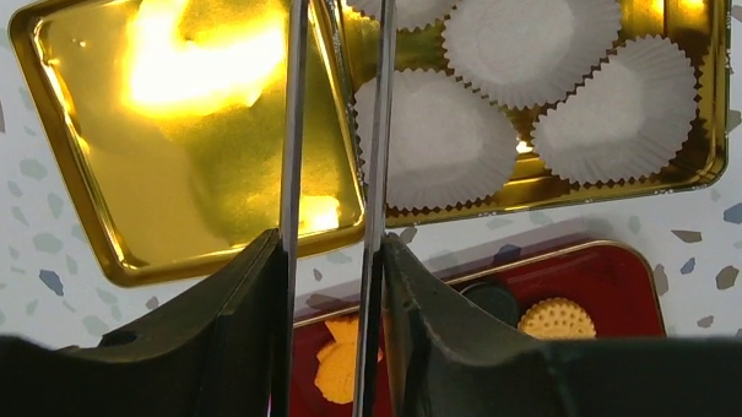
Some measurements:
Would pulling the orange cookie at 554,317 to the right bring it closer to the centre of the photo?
no
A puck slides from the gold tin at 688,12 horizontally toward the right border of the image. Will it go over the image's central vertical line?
no
